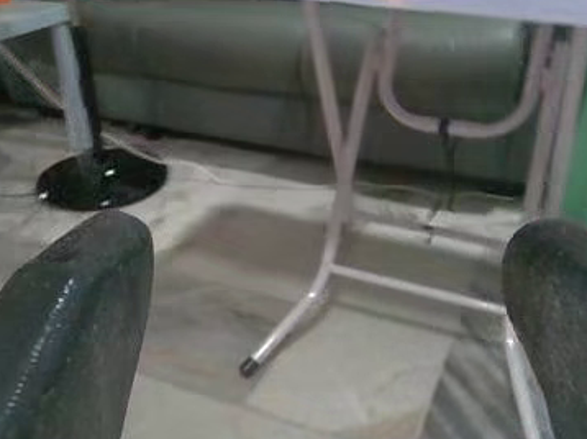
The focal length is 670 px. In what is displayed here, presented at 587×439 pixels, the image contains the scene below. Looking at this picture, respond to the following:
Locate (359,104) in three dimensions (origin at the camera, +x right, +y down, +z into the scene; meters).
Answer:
(0.118, -0.208, 1.195)

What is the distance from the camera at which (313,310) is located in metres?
1.322

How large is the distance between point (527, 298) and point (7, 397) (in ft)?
0.237

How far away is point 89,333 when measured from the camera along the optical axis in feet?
0.229

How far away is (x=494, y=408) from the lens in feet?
3.634

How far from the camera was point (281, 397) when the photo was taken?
1123mm

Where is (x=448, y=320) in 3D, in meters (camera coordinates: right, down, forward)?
(0.298, 0.193, 1.299)

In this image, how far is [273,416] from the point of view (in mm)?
1088

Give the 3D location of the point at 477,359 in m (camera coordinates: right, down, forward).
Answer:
(0.328, 0.249, 1.205)

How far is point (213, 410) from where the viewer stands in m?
1.098

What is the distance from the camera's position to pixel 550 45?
1.046m

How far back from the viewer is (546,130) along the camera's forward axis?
104.0cm

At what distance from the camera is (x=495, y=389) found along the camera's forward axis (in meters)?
1.143

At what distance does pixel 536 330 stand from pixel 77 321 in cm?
6.3
